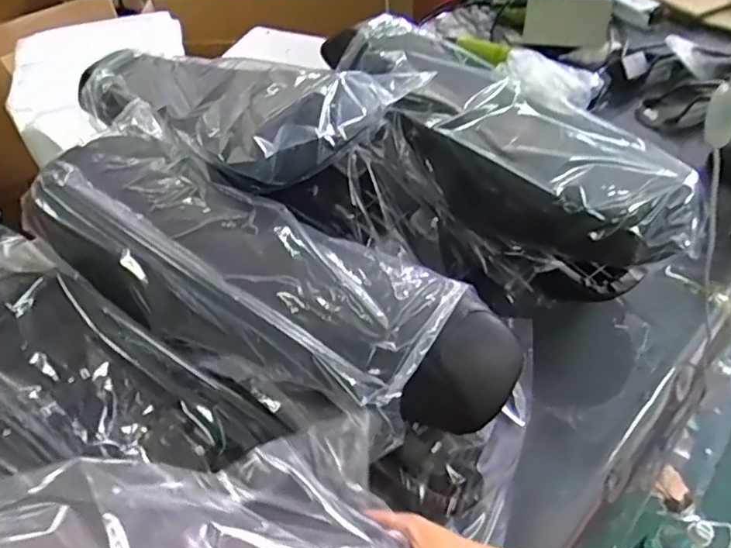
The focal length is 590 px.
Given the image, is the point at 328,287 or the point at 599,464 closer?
the point at 328,287

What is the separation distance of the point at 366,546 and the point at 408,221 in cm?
44.0

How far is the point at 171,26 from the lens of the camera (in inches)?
57.57

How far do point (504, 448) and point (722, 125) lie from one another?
0.358m

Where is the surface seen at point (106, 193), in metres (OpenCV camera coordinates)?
(-0.288, -0.090, 0.665)

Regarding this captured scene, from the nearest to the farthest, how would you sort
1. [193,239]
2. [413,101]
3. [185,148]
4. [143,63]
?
[193,239]
[185,148]
[413,101]
[143,63]

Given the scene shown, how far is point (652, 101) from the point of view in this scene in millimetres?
1049

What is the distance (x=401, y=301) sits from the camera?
0.519 metres

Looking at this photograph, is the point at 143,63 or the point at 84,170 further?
the point at 143,63

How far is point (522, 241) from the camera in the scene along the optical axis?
2.373ft

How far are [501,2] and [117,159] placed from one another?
90.9 cm

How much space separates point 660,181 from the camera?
2.159ft

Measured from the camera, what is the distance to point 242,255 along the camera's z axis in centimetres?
61.0

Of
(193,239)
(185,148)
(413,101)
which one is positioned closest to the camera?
(193,239)

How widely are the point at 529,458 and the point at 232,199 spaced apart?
1.904ft

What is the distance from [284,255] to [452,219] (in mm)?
278

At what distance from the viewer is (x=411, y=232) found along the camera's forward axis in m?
0.736

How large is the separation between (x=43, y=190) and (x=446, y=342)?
48.7 centimetres

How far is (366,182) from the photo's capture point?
0.754 meters

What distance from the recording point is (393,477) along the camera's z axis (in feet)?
1.806

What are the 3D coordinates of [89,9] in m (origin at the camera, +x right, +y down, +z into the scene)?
(-0.717, -0.687, 1.556)

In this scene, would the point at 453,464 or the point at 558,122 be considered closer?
the point at 453,464

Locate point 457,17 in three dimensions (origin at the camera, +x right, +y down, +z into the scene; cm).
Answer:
(20.0, -55.4, 127.6)
